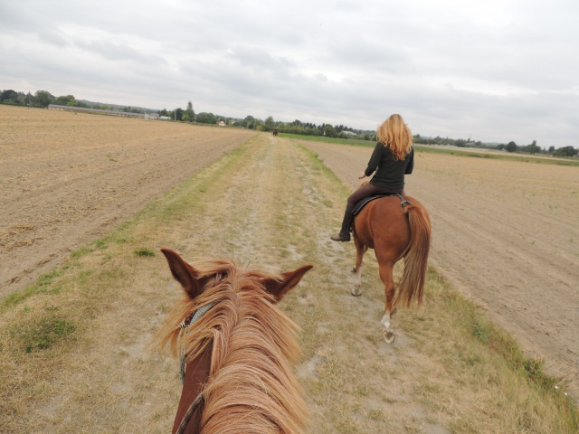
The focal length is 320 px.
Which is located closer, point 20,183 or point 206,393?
point 206,393

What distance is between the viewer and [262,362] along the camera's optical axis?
4.23 ft

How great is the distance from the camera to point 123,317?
13.8 feet

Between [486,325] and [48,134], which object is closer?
[486,325]

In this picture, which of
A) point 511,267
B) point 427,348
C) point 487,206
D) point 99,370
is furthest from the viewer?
point 487,206

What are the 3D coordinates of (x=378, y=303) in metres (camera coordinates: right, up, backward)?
(1.55, -1.51, -5.52)

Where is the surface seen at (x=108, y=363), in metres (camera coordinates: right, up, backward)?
(-1.98, -1.60, -3.45)

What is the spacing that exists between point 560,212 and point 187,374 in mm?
19880

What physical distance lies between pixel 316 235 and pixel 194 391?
23.9ft

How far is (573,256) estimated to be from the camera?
9.27 m

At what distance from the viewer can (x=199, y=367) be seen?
1.37 m

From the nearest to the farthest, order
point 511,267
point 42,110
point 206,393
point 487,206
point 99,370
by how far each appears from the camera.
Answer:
point 206,393, point 99,370, point 511,267, point 487,206, point 42,110

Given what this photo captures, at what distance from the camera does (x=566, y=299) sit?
6590 millimetres

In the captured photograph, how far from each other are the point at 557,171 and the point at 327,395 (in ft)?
192

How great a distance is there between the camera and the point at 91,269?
5.13m

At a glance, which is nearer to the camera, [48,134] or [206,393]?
[206,393]

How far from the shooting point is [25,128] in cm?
2573

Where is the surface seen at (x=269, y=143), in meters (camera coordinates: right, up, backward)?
(-2.76, 10.01, -43.00)

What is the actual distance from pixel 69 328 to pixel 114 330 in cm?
48

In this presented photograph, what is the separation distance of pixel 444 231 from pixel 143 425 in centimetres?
1049

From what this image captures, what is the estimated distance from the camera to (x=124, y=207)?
29.2 feet

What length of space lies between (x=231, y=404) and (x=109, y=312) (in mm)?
3895

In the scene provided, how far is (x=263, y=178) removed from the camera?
15758 mm
